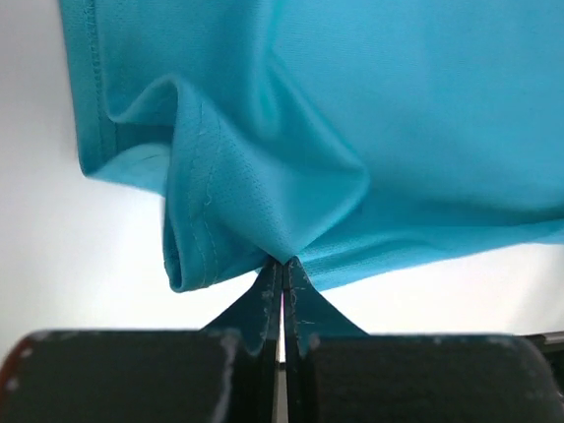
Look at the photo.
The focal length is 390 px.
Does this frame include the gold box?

no

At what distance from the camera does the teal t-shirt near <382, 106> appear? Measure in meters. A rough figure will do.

0.22 meters

